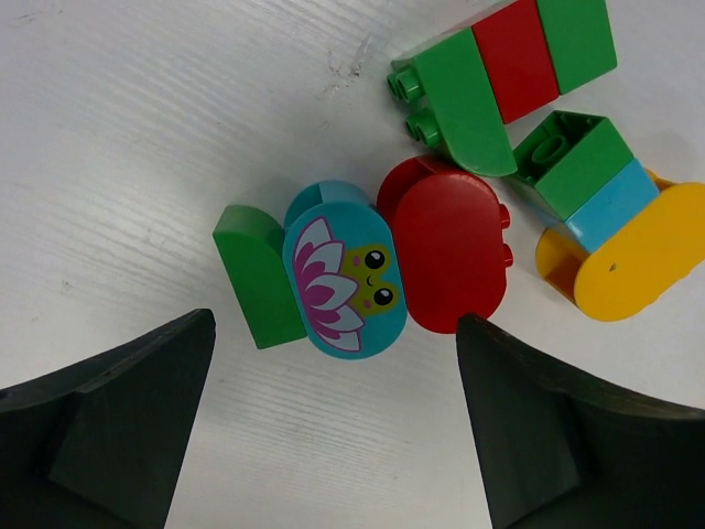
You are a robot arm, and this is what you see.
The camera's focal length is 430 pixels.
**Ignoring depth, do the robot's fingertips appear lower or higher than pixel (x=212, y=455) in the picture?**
Higher.

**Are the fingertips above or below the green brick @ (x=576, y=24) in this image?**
Below.

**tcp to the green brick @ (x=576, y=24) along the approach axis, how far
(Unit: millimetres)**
Approximately 54 millimetres.

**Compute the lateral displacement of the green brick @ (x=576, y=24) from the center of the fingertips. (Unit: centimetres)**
Right 7.2 centimetres.

